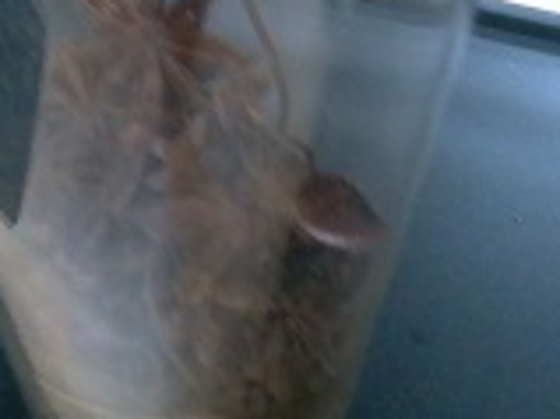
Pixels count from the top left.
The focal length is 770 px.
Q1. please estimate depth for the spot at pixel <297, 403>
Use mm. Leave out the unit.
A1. 129

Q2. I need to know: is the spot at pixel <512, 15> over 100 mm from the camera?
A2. yep

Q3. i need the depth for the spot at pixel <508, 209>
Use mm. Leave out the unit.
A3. 209

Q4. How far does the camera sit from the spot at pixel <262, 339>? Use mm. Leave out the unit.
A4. 115

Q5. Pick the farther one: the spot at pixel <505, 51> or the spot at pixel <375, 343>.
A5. spot at pixel <505, 51>

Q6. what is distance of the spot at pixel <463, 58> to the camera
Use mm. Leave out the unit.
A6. 245

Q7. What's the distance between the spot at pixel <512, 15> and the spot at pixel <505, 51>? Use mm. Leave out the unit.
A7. 15

